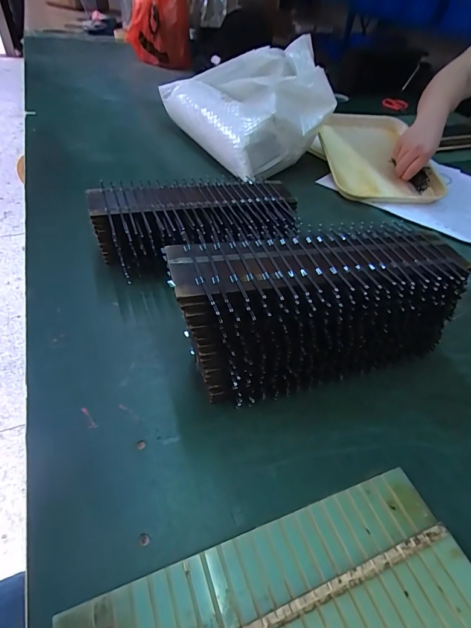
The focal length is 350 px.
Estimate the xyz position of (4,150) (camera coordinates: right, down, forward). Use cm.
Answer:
(-131.9, -93.3, 198.8)

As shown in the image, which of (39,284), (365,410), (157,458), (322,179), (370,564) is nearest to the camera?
(370,564)

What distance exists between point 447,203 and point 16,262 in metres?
1.589

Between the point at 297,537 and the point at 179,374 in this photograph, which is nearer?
the point at 297,537

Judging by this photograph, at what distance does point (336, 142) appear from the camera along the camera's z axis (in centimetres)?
81.0

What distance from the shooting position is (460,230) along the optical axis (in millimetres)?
608

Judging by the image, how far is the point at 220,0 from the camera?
1.500m

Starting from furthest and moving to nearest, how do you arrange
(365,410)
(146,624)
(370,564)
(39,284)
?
(39,284) → (365,410) → (370,564) → (146,624)

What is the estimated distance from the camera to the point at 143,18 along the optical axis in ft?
3.850

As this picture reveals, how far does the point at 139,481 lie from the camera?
272 mm

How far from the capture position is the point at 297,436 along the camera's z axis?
31.2cm

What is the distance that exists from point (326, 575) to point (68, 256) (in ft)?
1.408

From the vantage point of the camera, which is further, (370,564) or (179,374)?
(179,374)

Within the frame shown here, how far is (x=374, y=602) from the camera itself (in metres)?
0.228

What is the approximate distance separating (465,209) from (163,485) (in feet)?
2.332

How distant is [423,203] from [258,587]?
0.675 m

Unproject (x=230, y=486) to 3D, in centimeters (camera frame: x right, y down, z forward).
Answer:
(-0.4, 13.7, 27.6)

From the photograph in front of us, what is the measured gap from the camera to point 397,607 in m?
0.228

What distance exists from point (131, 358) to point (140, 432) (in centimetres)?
8.3

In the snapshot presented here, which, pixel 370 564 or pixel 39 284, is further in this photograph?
pixel 39 284

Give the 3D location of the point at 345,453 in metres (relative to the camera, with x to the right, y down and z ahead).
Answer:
(0.097, 0.122, 0.305)

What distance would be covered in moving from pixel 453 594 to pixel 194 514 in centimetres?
18.4

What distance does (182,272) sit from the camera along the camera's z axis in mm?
267
